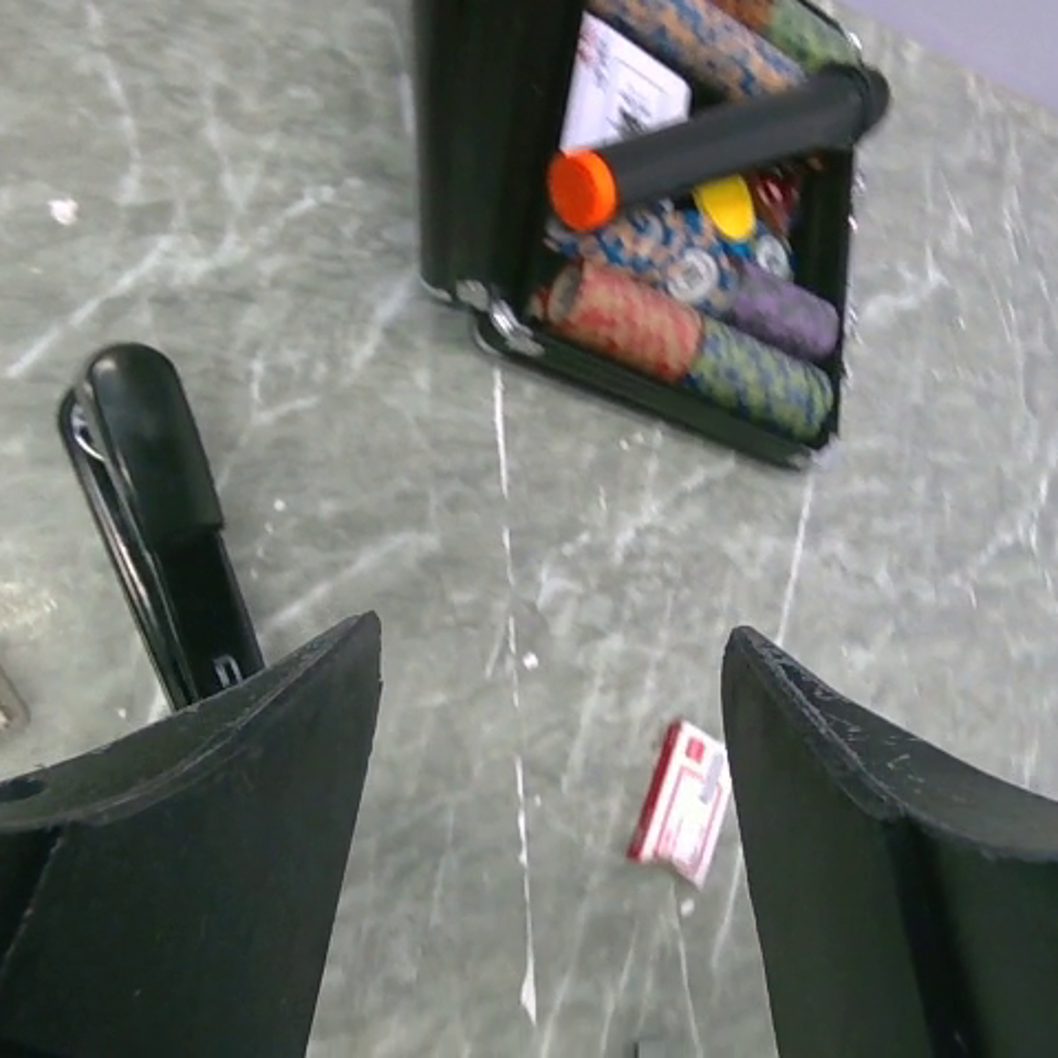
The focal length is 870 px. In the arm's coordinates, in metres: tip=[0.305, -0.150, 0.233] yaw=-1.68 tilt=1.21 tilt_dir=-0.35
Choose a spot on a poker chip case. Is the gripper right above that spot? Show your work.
Poker chip case: pixel (492, 56)
Going straight down, the gripper lands at: (267, 701)
Error right in the image ≈ 0.005 m
Error up in the image ≈ 0.166 m
Image right, in the arm's axes = (cos(yaw), sin(yaw)) = (cos(-1.68), sin(-1.68)) = (-0.109, -0.994)
Image up, in the arm's axes = (-sin(yaw), cos(yaw)) = (0.994, -0.109)
Move = error right × image right + error up × image up = 0.005 × (-0.109, -0.994) + 0.166 × (0.994, -0.109) = (0.164, -0.023) m
New position = tip + move = (0.305, -0.150) + (0.164, -0.023) = (0.469, -0.173) m
Length of the move = √(0.164² + (-0.023)²) = 0.166 m
Lined up (within 0.02 m)? 0.166 ≥ 0.02, so no
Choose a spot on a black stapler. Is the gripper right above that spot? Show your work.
Black stapler: pixel (131, 430)
Going straight down, the gripper lands at: (267, 701)
Error right in the image ≈ -0.062 m
Error up in the image ≈ 0.074 m
Image right, in the arm's axes = (cos(yaw), sin(yaw)) = (cos(-1.68), sin(-1.68)) = (-0.109, -0.994)
Image up, in the arm's axes = (-sin(yaw), cos(yaw)) = (0.994, -0.109)
Move = error right × image right + error up × image up = -0.062 × (-0.109, -0.994) + 0.074 × (0.994, -0.109) = (0.080, 0.054) m
New position = tip + move = (0.305, -0.150) + (0.080, 0.054) = (0.385, -0.096) m
Length of the move = √(0.080² + 0.054²) = 0.097 m
Lined up (within 0.02 m)? 0.097 ≥ 0.02, so no
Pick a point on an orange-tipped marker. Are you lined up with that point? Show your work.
Orange-tipped marker: pixel (580, 177)
Going straight down, the gripper lands at: (267, 701)
Error right in the image ≈ 0.089 m
Error up in the image ≈ 0.221 m
Image right, in the arm's axes = (cos(yaw), sin(yaw)) = (cos(-1.68), sin(-1.68)) = (-0.109, -0.994)
Image up, in the arm's axes = (-sin(yaw), cos(yaw)) = (0.994, -0.109)
Move = error right × image right + error up × image up = 0.089 × (-0.109, -0.994) + 0.221 × (0.994, -0.109) = (0.210, -0.113) m
New position = tip + move = (0.305, -0.150) + (0.210, -0.113) = (0.515, -0.263) m
Length of the move = √(0.210² + (-0.113)²) = 0.238 m
Lined up (within 0.02 m)? 0.238 ≥ 0.02, so no
